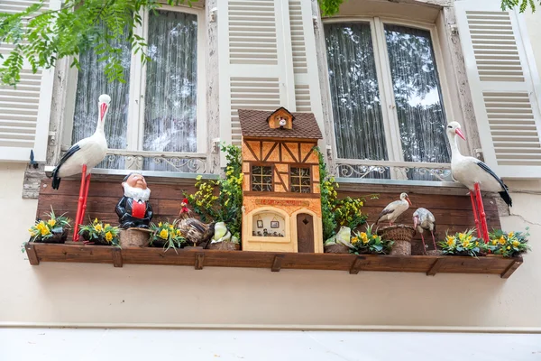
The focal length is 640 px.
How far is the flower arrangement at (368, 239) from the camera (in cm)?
427.0
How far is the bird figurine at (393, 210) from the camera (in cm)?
448.8
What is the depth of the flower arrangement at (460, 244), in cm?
434.0
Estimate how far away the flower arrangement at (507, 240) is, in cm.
444.9
